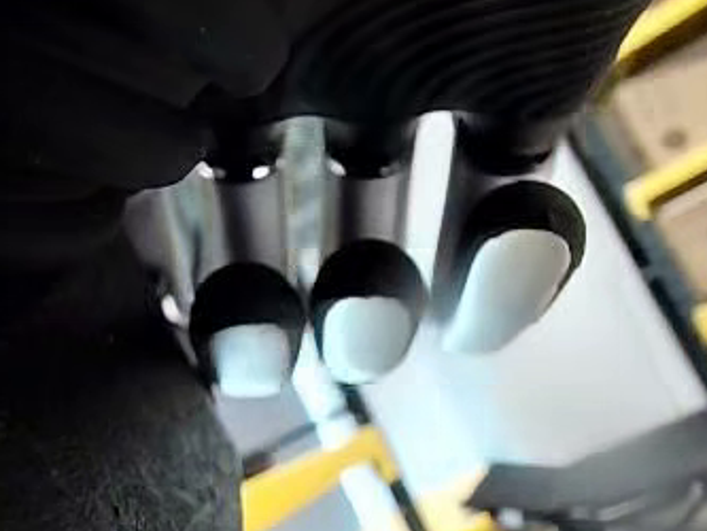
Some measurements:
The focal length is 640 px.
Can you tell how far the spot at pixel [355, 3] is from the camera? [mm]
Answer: Maybe 76 millimetres.
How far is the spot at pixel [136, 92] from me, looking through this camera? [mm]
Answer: The spot at pixel [136, 92] sits about 63 millimetres away.
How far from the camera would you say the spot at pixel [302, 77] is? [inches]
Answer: That's 3.5 inches.
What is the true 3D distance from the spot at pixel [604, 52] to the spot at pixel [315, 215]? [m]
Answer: They're about 0.052 metres apart.
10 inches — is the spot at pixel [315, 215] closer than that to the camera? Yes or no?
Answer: yes
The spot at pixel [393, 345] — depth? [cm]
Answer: Its depth is about 11.4 centimetres.
